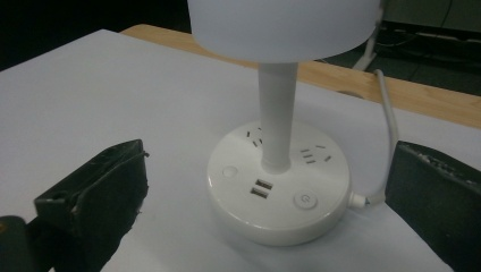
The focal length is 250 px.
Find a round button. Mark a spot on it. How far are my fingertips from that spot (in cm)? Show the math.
Where the fingertips would meet: pixel (259, 150), depth: about 11.2 cm
Round button: pixel (304, 197), depth: about 17.7 cm
Ahead = object depth - fingertip depth = 17.7 - 11.2 = 6.5 cm
Right of the fingertips: about 3.7 cm
Down from the fingertips: about 3.8 cm
Total distance = sqrt(ahead^2 + right^2 + down^2) = sqrt(6.5^2 + 3.7^2 + 3.8^2) = 8.4 cm
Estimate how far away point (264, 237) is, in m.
0.170
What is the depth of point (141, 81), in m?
0.377
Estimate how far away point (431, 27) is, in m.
1.544
